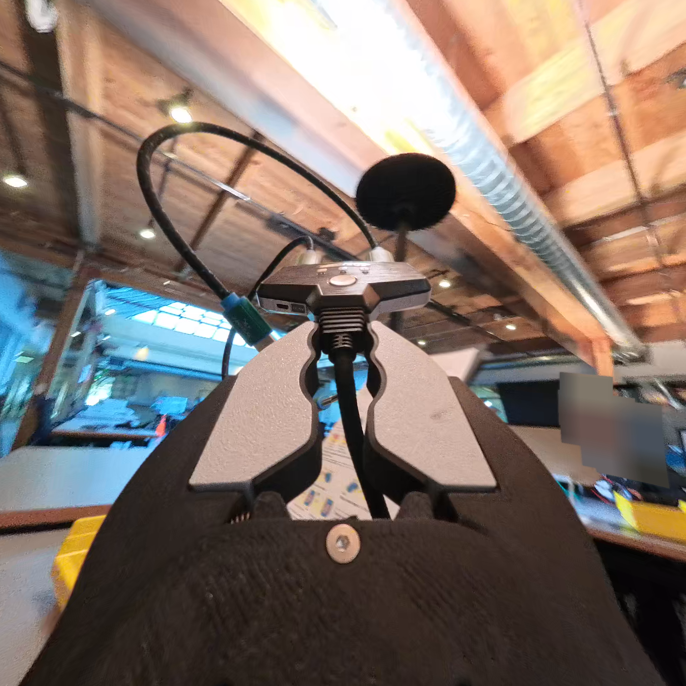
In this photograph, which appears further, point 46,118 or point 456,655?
point 46,118

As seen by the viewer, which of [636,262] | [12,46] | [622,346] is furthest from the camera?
[622,346]

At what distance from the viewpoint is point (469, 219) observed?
2606 millimetres

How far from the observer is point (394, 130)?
1.914 meters

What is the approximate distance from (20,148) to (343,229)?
137.55 inches

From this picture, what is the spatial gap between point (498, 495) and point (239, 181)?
133.54 inches

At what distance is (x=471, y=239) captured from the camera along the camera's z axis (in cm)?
277.0

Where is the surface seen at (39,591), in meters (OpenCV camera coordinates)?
(-0.492, 0.403, 0.466)

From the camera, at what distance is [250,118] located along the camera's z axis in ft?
5.532

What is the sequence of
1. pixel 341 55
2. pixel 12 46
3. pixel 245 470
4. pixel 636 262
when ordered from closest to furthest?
pixel 245 470 < pixel 341 55 < pixel 12 46 < pixel 636 262

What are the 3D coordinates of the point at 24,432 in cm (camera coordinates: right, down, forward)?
(-370.1, 104.4, 334.4)

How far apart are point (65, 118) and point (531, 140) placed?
13.714ft

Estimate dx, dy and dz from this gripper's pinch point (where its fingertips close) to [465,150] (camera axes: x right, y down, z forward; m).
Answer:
(0.735, -1.142, 1.579)

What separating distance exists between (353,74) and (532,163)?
1936mm

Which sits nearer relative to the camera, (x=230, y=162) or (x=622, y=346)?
(x=230, y=162)

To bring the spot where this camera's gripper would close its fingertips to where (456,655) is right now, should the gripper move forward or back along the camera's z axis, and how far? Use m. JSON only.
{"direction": "back", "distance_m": 0.106}

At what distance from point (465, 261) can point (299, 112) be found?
2.019 meters

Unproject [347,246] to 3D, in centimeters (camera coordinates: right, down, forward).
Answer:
(5.9, -138.0, 412.6)

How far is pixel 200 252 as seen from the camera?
15.417 feet

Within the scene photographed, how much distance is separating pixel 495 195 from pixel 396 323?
1650 mm

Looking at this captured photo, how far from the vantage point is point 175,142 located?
2.781 meters

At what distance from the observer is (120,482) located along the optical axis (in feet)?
3.209

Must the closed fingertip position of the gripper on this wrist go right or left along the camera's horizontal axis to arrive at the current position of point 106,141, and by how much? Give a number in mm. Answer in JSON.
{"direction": "left", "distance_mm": 2332}

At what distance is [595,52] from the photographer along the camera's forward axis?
5.062ft

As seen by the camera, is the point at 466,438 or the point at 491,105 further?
the point at 491,105

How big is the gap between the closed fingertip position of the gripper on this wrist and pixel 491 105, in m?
2.912

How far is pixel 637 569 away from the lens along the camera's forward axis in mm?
1027
